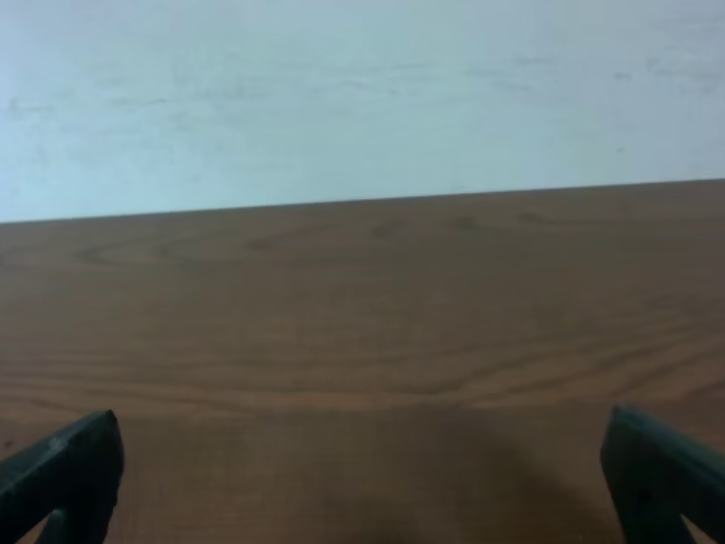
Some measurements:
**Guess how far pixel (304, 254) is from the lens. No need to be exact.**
About 51 centimeters.

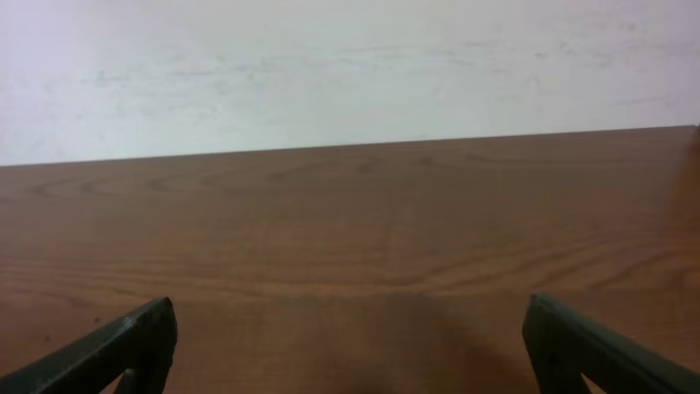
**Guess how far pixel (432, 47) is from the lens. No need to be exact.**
About 53 centimeters.

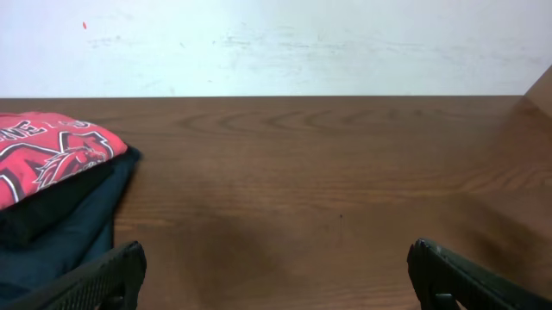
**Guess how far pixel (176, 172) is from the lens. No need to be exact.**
About 53 centimeters.

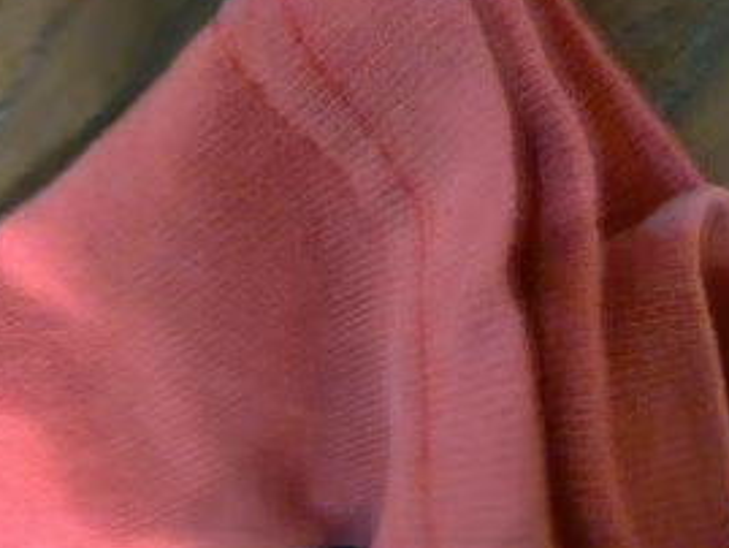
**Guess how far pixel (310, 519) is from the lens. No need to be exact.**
About 9 centimeters.

